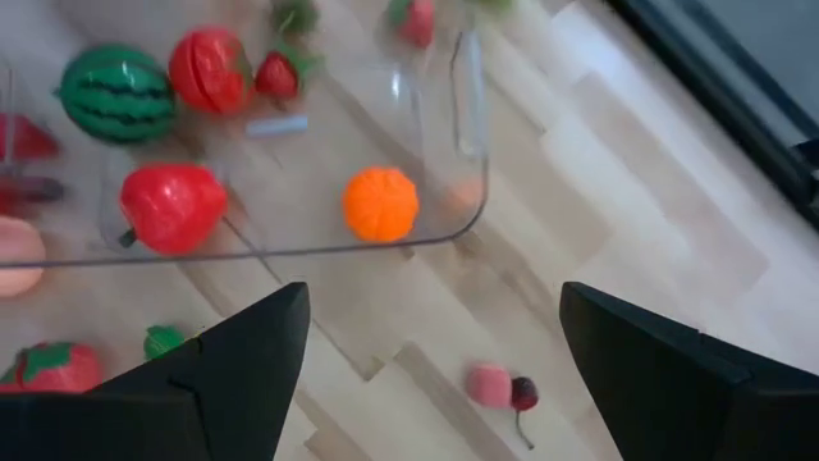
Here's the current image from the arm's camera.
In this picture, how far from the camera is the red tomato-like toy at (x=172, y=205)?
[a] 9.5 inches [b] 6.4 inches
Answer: a
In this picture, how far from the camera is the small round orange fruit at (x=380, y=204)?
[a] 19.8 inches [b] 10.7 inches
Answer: b
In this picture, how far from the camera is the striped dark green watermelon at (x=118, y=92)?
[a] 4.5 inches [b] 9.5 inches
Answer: b
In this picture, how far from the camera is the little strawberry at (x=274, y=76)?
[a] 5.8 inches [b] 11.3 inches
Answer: b
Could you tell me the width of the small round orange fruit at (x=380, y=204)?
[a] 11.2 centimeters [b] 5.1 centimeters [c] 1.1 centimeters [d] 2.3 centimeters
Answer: b
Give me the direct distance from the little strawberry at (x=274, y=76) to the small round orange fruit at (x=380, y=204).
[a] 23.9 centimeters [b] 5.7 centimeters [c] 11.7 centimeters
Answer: c
